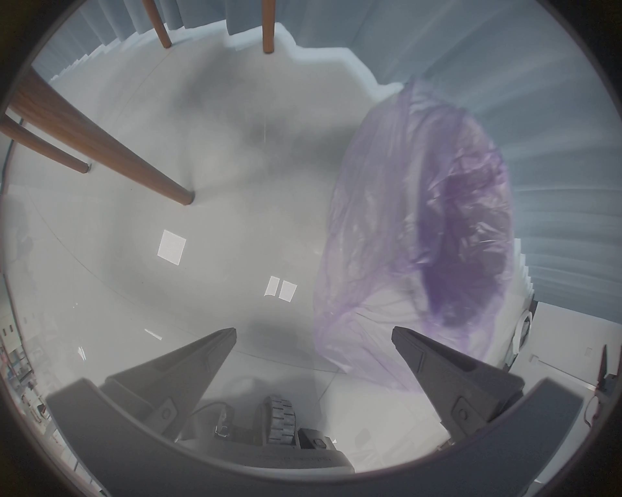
How do the spot at x=407, y=353 and the spot at x=207, y=263 compare, which is closer to the camera?
the spot at x=407, y=353
How far does the camera sit from the spot at x=293, y=149?
301 mm
depth from camera for the spot at x=301, y=191
314 mm
Range to the spot at x=205, y=145?
264 mm
